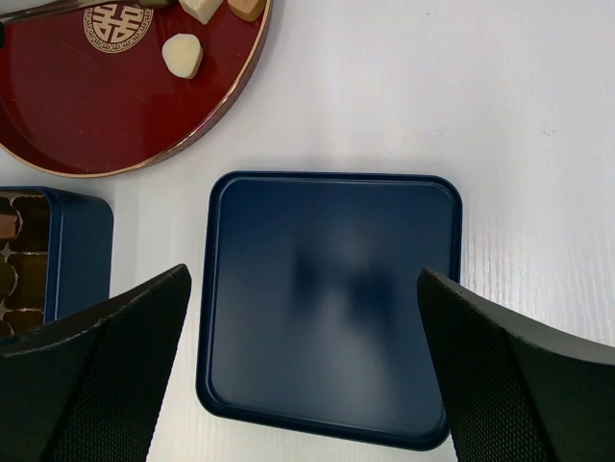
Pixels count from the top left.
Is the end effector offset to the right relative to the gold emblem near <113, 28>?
yes

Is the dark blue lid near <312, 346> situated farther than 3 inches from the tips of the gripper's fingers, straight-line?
yes

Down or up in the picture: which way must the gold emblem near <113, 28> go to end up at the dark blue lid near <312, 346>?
down

